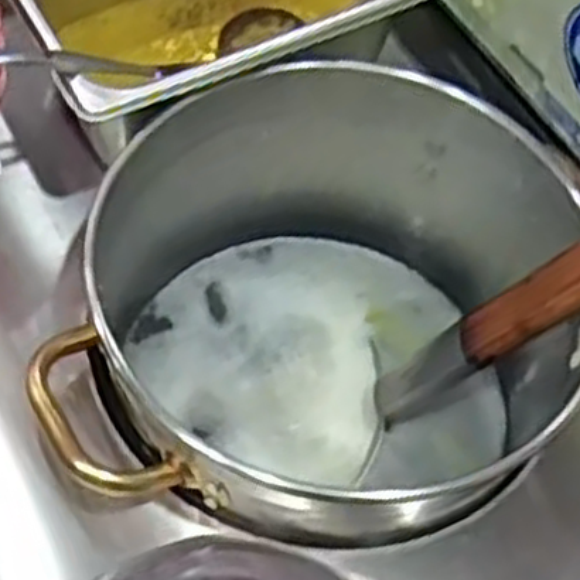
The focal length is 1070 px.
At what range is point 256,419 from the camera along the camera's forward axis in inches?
30.13

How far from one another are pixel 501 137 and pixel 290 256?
210mm

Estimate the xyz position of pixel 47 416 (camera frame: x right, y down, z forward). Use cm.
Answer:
(-13.8, 7.2, 59.9)

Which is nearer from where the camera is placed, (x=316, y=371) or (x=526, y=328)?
(x=526, y=328)

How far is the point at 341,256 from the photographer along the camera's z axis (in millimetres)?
855

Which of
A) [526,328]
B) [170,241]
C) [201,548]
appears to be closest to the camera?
[201,548]

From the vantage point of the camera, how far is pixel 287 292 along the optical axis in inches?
32.72

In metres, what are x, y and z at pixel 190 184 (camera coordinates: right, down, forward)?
(-0.067, -0.070, 0.727)

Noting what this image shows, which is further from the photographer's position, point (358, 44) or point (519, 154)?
point (358, 44)

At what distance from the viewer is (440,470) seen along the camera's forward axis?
30.49 inches

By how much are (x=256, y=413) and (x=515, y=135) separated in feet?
0.839

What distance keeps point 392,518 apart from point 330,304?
23.3 centimetres

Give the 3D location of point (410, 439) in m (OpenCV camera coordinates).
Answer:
(0.086, 0.106, 0.770)

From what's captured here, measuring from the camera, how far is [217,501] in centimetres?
60.5

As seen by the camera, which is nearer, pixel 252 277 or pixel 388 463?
pixel 388 463

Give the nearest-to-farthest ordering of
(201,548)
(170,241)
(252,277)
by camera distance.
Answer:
(201,548) < (170,241) < (252,277)

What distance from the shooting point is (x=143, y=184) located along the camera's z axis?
2.252ft

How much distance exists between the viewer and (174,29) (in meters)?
0.785

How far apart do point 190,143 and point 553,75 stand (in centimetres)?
28.7

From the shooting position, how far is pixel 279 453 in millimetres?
749

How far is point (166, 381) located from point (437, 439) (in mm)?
199

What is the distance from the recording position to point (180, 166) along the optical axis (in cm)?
70.7

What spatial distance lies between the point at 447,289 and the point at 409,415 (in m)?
0.109
